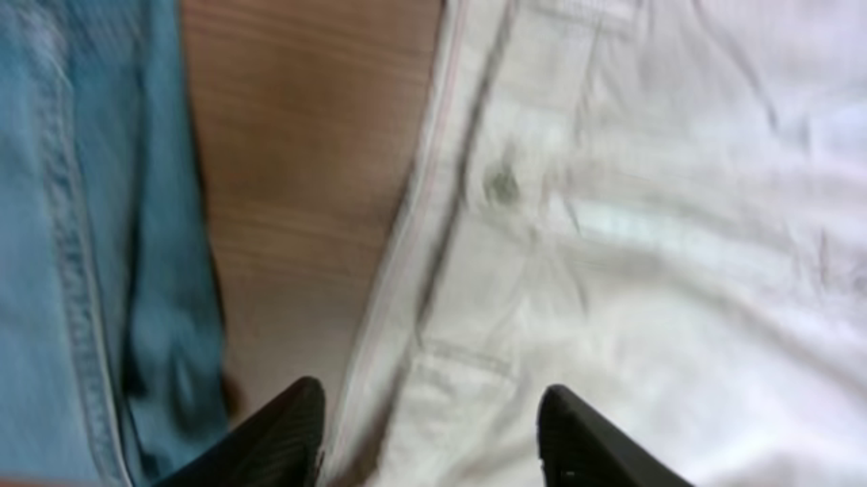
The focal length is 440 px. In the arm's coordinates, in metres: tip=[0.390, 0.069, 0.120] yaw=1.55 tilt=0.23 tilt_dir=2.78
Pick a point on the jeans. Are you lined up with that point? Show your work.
Jeans: pixel (113, 410)
Going straight down, the gripper lands at: (413, 251)
Error right in the picture ≈ -0.130 m
Error up in the picture ≈ -0.060 m
Picture right, in the arm's axes = (cos(yaw), sin(yaw)) = (cos(1.55), sin(1.55)) = (0.021, 1.000)
Picture up, in the arm's axes = (-sin(yaw), cos(yaw)) = (-1.000, 0.021)
Move = error right · picture right + error up · picture up = -0.130 · (0.021, 1.000) + (-0.060) · (-1.000, 0.021) = (0.057, -0.131) m
Goal = tip + move = (0.390, 0.069) + (0.057, -0.131) = (0.447, -0.062) m
Distance to move = √(0.057² + (-0.131)²) = 0.143 m
Lined up (within 0.02 m)? 0.143 ≥ 0.02, so no
